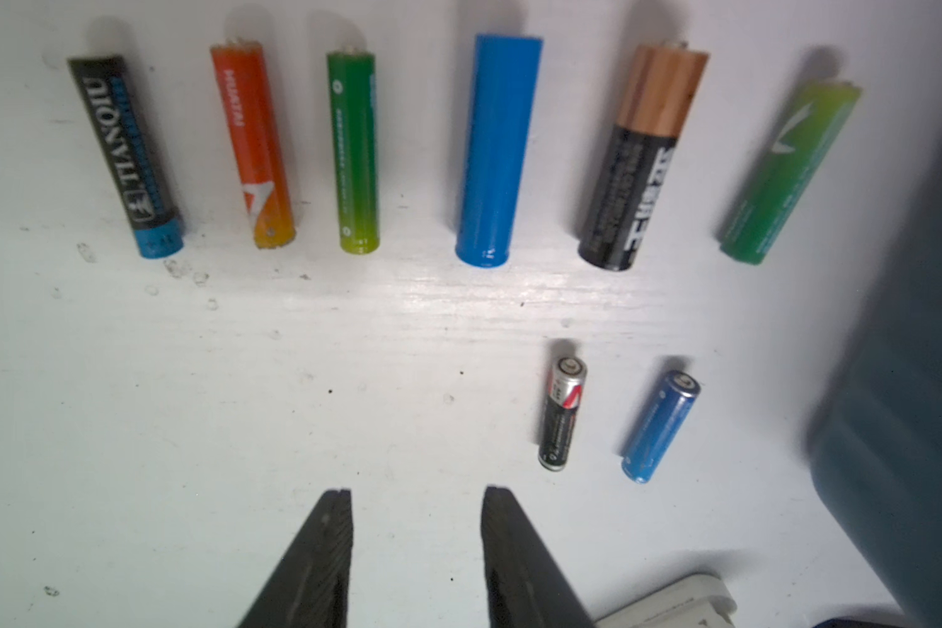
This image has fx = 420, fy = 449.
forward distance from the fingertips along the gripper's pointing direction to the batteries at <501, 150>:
1.2in
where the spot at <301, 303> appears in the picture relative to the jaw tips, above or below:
Above
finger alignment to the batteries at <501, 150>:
Right 0.7in, up 2.7in
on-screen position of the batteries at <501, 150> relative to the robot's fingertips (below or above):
Above
